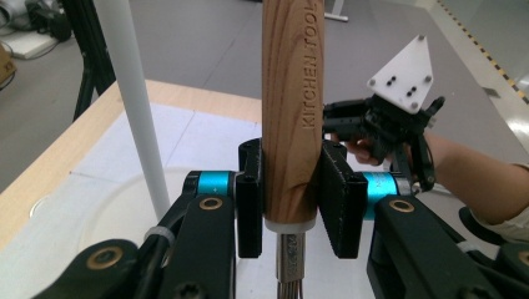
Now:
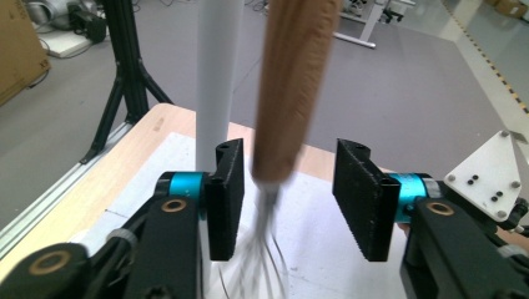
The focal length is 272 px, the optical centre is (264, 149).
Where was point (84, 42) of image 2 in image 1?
[49, 42]
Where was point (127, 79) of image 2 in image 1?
[96, 69]
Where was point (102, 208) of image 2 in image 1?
[67, 172]
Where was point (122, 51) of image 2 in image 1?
[86, 41]
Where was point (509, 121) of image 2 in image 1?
[482, 79]
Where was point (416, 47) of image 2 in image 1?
[388, 17]
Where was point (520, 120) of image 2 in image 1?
[492, 76]
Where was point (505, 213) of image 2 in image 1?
[422, 98]
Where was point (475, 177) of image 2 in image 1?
[397, 73]
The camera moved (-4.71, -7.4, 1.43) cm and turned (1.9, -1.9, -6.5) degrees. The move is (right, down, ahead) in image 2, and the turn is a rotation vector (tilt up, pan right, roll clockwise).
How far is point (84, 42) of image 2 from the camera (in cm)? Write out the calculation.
In image 1: (49, 42)
Lens distortion: small
Without the rotation = (49, 42) rotated by (-1.9, 1.9, 6.5) degrees = (78, 33)
Disparity in y = 33 - 42 = -9 px, too small to triangulate
Estimated depth: about 180.2 cm
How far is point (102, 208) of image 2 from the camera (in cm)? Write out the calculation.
In image 1: (67, 172)
Lens distortion: small
Without the rotation = (67, 172) rotated by (-1.9, 1.9, 6.5) degrees = (78, 159)
Disparity in y = 159 - 208 = -49 px
Pixels from centre = 159 - 149 = 10 px
Depth = (focal length * move down - pixels from centre * move ahead) / disparity = (272 * (-7.4) - 10 * 1.43) / (-49) = (-2012.8 - 14.3) / (-49) = -2027.1 / (-49) = 41.4 cm
